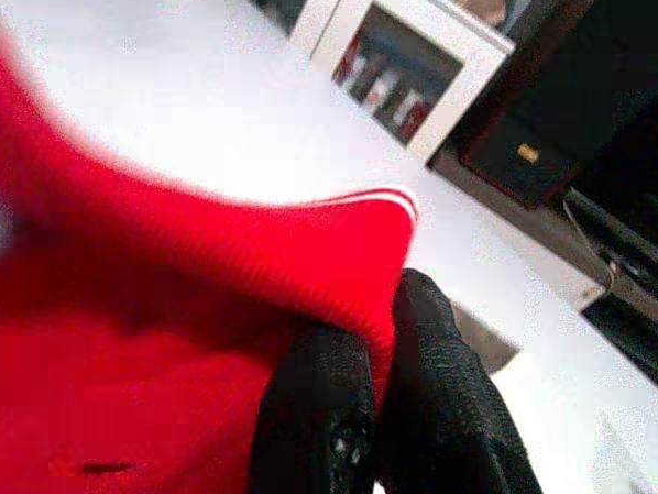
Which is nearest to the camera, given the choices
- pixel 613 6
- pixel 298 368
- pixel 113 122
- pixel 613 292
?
pixel 298 368

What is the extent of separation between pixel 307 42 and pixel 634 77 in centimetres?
69.9

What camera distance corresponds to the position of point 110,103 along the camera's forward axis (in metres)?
0.349

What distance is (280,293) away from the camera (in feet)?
0.231

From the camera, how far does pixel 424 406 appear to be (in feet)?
0.196

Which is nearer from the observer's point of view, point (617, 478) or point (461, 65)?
point (617, 478)

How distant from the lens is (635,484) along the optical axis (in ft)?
1.190

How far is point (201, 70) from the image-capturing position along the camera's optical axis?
19.22 inches

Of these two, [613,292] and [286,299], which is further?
[613,292]

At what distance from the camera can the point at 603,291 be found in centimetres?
113.1

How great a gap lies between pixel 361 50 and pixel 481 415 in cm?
107.4

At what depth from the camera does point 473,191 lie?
1095mm

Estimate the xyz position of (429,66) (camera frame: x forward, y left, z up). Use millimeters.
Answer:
(990, -225, 404)

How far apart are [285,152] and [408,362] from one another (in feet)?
1.348

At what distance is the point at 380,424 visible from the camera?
6.7 centimetres

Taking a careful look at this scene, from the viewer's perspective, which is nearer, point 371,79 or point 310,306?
point 310,306

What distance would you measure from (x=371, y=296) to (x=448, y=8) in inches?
39.80

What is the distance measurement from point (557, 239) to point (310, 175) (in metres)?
0.876

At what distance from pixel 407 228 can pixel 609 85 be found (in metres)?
1.072

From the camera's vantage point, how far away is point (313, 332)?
66 millimetres

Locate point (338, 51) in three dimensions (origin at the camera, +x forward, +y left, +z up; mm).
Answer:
(1004, -21, 444)

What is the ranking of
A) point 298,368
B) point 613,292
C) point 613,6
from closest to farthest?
point 298,368 → point 613,6 → point 613,292

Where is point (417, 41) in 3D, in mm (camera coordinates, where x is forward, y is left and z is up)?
(971, -194, 452)
